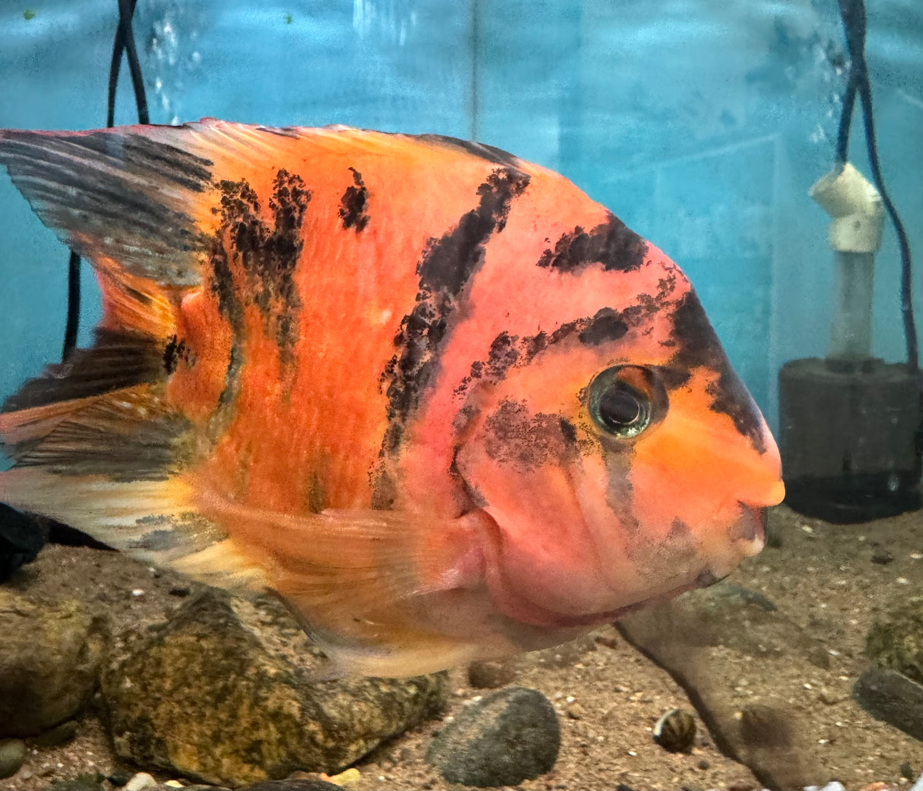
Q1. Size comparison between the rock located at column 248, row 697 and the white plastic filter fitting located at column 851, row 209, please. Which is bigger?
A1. the rock

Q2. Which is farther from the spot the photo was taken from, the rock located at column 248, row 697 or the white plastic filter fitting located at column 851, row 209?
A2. the white plastic filter fitting

